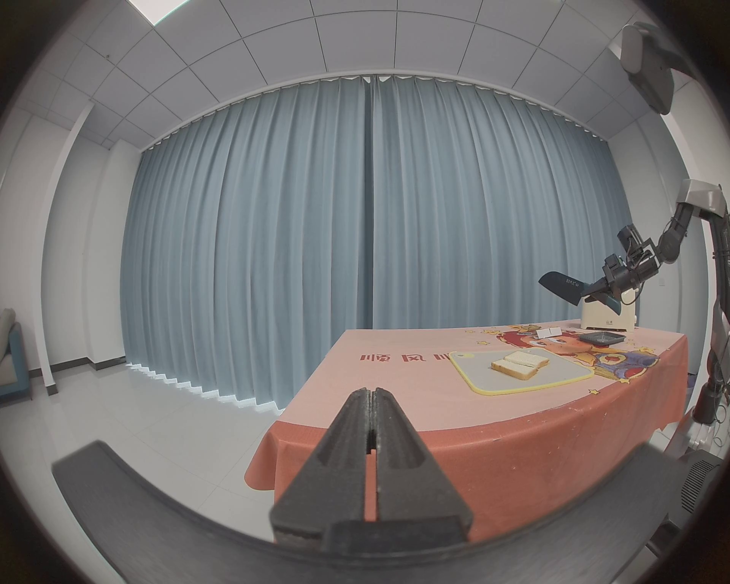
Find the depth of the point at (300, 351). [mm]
1279
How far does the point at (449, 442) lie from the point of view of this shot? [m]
0.156
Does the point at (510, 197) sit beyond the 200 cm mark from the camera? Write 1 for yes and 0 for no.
0
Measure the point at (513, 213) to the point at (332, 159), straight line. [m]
1.343
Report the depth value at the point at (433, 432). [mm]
172
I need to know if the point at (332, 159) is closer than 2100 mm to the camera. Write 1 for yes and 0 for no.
1
